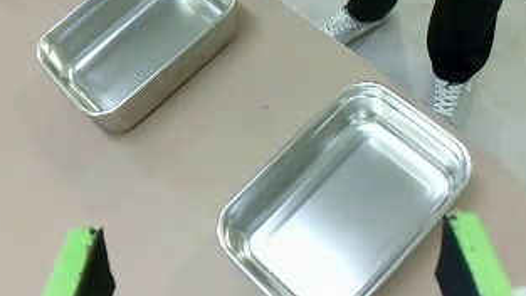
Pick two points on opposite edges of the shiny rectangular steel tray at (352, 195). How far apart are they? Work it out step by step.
Actual span ≈ 18.8 cm
Opposite edges: (260, 288), (428, 120)
Apparent span = √((428 - 260)² + (288 - 120)²) = 238 px
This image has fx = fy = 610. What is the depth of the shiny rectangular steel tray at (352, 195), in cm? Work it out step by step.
Distance from the camera = focal length × actual span / apparent span = 610 × 18.8 / 238 = 48.2 cm
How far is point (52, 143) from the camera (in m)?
0.582
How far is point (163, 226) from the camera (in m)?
0.517
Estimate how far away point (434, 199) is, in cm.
48.4
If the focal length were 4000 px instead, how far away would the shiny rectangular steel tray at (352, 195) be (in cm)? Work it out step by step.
Distance from the camera = focal length × actual span / apparent span = 4000 × 18.8 / 238 = 316.0 cm
